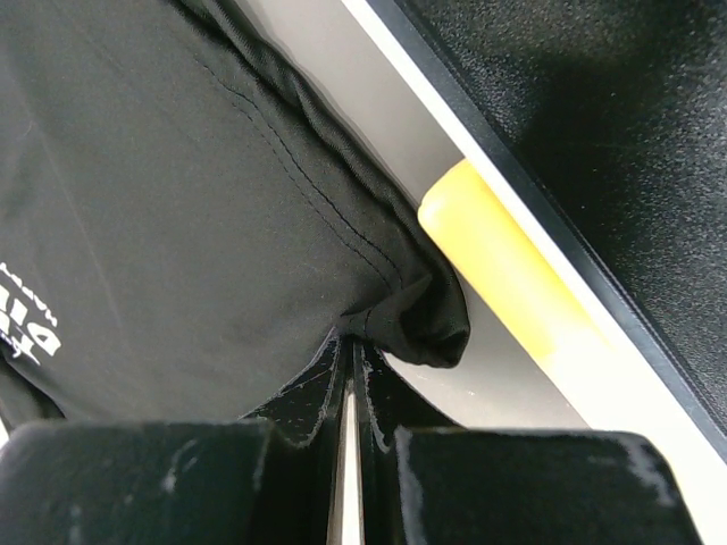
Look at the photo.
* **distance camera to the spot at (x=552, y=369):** 3.9 in
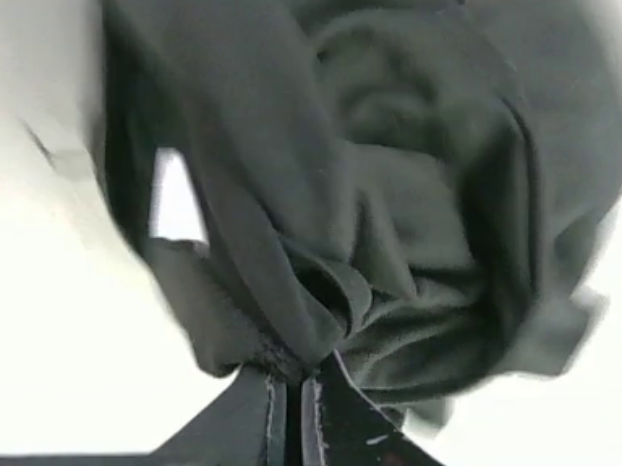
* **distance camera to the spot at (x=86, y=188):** 9.2 in
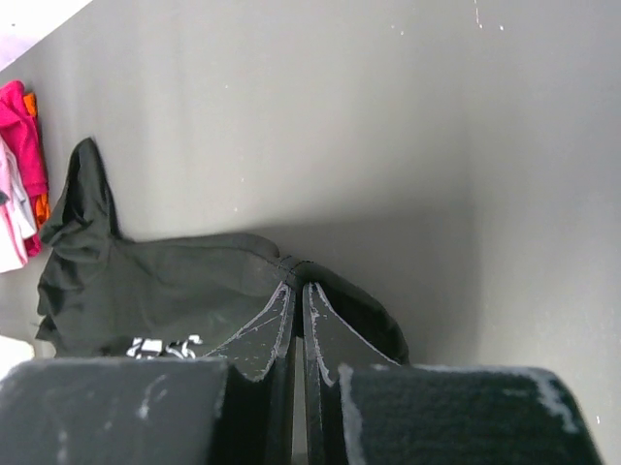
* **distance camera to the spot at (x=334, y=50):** 11.2 in
